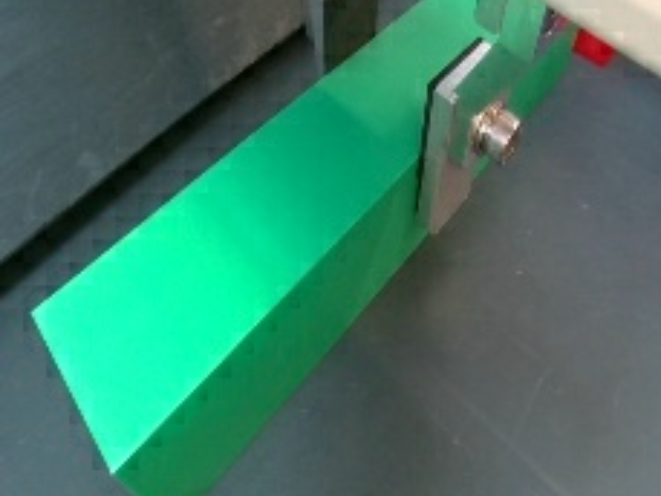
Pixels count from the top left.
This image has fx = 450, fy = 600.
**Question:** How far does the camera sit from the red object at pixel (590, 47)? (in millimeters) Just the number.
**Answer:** 202

